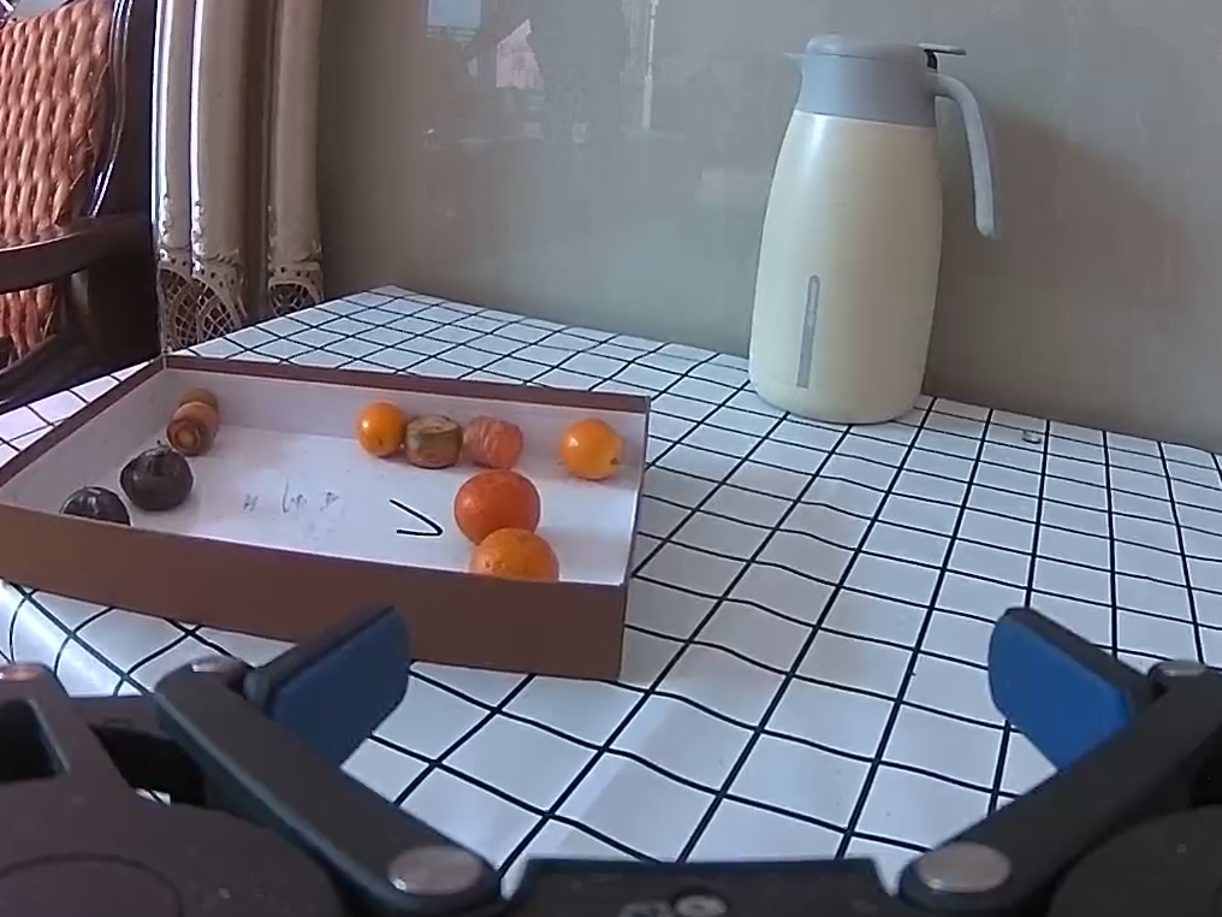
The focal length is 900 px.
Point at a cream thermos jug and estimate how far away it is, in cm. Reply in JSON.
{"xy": [850, 232], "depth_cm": 60.5}
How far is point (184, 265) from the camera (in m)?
0.84
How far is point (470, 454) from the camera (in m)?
0.52
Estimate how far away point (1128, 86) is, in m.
0.62
